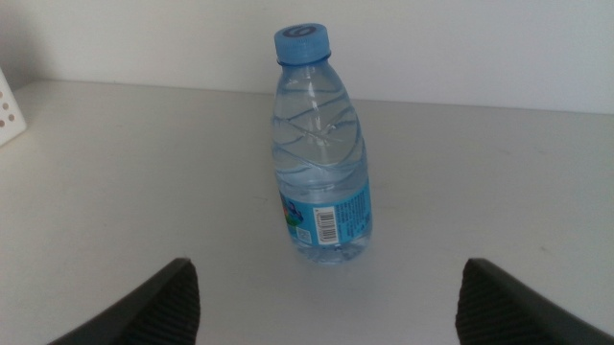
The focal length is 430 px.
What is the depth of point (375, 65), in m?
0.501
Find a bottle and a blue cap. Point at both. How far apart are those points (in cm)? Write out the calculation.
Bottle: pixel (318, 143), depth ≈ 26.3 cm
Blue cap: pixel (301, 39), depth ≈ 24.2 cm
Difference in the image plane ≈ 5.7 cm
Depth difference = 26.3 - 24.2 = 2.1 cm
Total distance = sqrt(difference in the image plane^2 + depth difference^2) = sqrt(5.7^2 + 2.1^2) = 6.1 cm
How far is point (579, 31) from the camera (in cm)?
40.5
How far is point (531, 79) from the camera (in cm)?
44.6
